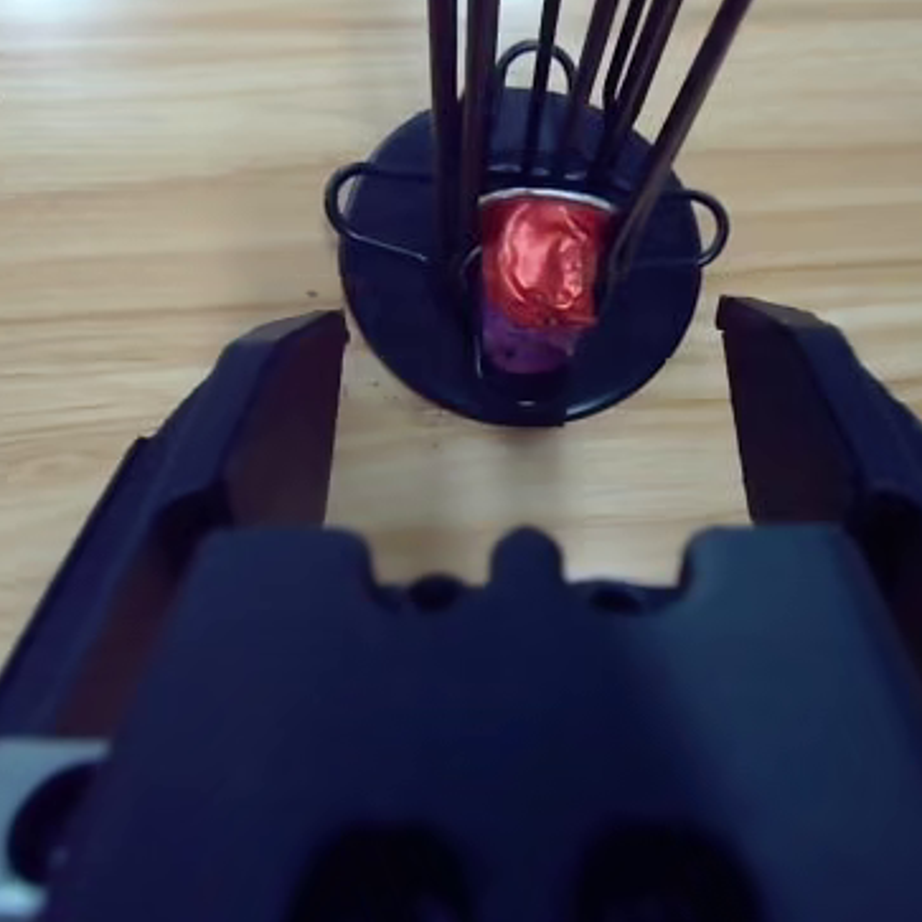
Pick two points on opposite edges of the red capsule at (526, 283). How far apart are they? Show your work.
Actual span ≈ 2.5 cm
Edge pixels: (481, 283), (598, 283)
Apparent span = 598 - 481 = 117 px
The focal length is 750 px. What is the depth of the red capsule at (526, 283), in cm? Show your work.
Depth = focal length × actual span / apparent span = 750 × 2.5 / 117 = 16.0 cm
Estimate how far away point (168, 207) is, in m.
0.231
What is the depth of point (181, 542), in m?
0.079
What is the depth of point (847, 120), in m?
0.267
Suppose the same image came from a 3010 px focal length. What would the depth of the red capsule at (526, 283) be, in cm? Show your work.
Depth = focal length × actual span / apparent span = 3010 × 2.5 / 117 = 64.3 cm
